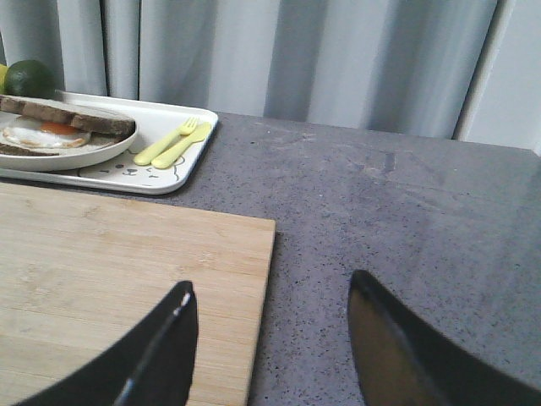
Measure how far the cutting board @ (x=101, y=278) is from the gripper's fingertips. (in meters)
That's about 0.246m.

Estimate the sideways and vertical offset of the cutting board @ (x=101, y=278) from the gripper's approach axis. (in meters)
Move 0.132m left and 0.104m down.

